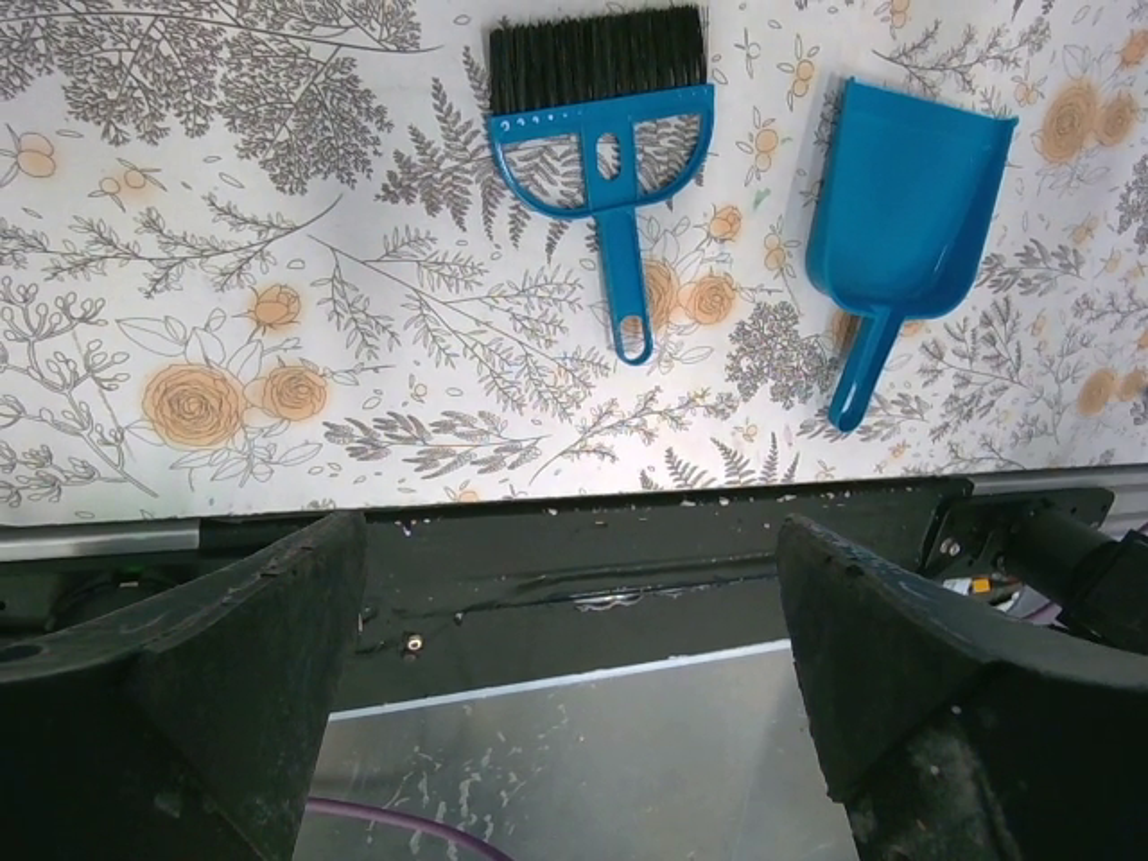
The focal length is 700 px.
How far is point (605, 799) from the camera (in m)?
0.511
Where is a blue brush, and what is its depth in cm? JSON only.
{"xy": [600, 76], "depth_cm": 30.2}
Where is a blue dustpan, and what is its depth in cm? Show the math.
Pixel: (915, 169)
Edge pixels: (851, 429), (931, 103)
Size in pixels = √((931 - 851)² + (429 - 103)²) = 336 px
Real size ≈ 18.4 cm
Depth = focal length · real size / size in pixels = 700 · 18.4 / 336 = 38.3 cm
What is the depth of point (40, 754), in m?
0.060
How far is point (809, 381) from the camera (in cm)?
42.3
